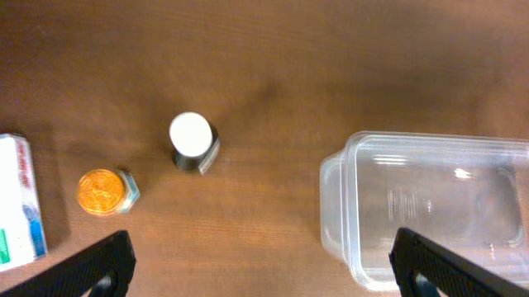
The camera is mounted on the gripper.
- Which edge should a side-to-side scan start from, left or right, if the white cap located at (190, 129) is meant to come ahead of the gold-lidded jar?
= right
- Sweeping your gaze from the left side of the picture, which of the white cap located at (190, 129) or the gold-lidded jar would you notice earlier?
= the gold-lidded jar
